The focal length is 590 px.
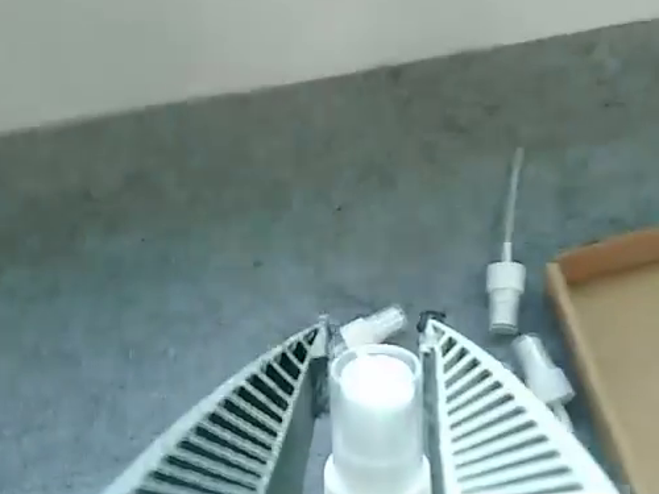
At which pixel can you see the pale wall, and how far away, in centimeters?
(199, 16), 42.5 centimeters

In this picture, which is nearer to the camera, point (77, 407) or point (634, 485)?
point (634, 485)

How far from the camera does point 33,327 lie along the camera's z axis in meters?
0.446

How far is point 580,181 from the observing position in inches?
15.36

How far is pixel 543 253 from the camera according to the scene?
376mm

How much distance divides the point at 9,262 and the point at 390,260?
0.299 meters

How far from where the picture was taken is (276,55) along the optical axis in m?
0.458

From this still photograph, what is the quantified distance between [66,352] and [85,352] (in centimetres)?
1.5

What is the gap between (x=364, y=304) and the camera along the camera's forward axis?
39.2 cm

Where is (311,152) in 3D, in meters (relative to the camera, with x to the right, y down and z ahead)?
(-0.013, -0.072, 0.450)

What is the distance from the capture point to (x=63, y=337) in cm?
43.7

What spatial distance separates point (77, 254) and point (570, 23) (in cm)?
40.6

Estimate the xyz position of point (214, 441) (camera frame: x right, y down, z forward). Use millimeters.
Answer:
(-19, 32, 99)

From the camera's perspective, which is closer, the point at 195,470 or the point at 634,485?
the point at 195,470

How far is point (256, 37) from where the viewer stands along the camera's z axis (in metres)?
0.441

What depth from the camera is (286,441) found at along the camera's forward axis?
102 mm

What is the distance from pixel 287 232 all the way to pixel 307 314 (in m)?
0.064
